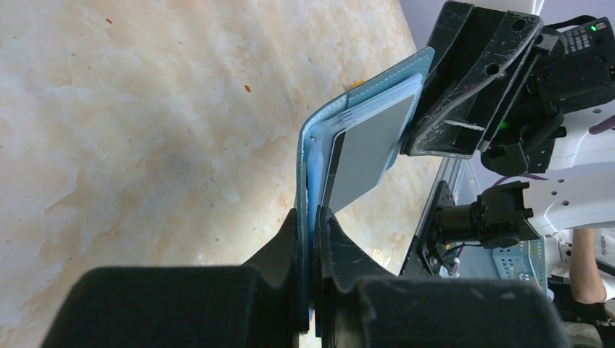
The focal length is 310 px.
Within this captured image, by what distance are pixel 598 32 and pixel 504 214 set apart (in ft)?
0.904

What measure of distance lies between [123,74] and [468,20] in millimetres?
239

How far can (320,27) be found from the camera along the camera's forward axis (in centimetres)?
38.6

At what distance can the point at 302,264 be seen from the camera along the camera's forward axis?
3.24 inches

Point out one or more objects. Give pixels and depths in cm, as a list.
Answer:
- card holder [325, 116]: 13.5 cm

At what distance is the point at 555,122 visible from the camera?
0.289 meters

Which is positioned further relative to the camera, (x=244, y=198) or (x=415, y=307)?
(x=244, y=198)

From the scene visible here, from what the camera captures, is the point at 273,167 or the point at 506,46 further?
the point at 273,167

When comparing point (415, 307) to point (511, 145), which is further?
point (511, 145)

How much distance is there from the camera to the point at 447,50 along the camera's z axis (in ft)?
0.717

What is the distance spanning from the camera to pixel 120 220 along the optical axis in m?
0.185

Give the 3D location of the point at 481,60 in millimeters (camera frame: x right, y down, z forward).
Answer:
(112, -75, 205)

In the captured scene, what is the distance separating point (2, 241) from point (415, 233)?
0.471m

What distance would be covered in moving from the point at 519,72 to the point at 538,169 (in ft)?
0.521

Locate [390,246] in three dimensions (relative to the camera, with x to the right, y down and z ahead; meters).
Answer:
(0.107, 0.099, 0.429)

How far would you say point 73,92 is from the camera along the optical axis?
0.177 meters

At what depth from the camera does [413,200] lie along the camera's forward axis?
0.508 meters

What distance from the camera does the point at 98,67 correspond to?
189mm
